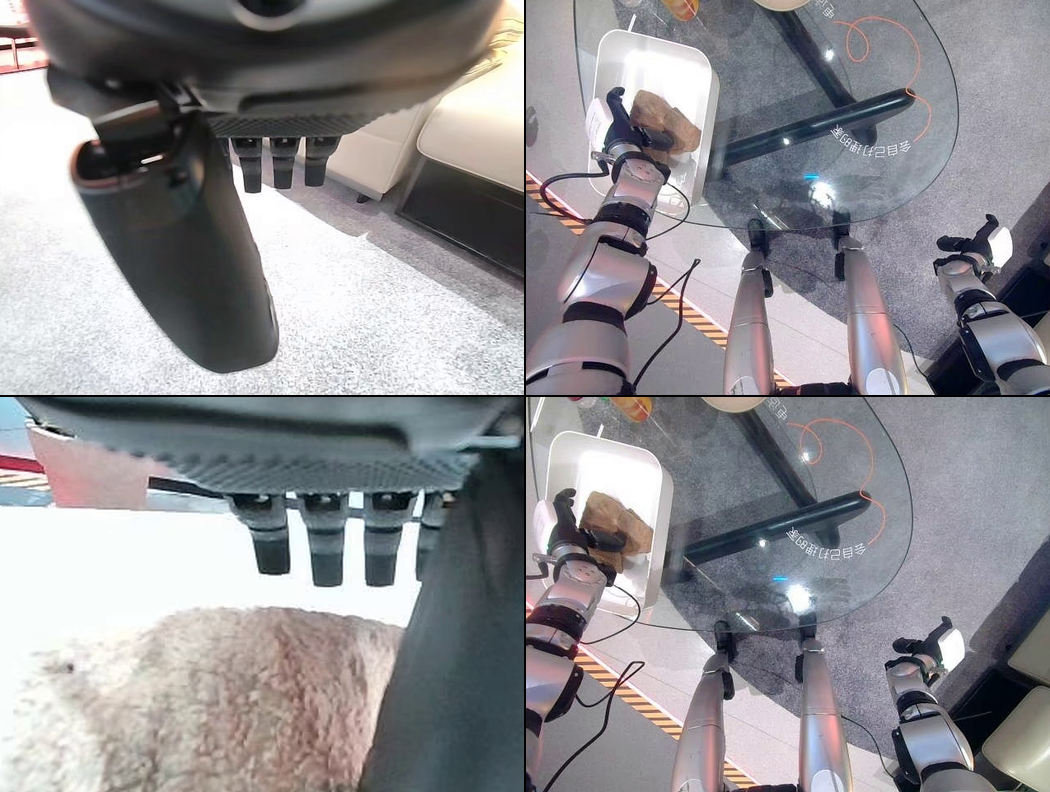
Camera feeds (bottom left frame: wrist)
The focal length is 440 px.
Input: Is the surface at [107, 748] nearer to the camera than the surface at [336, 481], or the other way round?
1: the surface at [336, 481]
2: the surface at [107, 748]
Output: 1
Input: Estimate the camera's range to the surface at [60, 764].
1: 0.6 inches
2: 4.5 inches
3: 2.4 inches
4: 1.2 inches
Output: 2
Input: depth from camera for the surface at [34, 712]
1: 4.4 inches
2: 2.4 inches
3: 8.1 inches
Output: 1
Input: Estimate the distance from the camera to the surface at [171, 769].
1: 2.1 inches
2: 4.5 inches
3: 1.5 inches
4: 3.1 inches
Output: 2
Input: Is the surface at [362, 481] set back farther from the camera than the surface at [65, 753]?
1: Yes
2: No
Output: 2
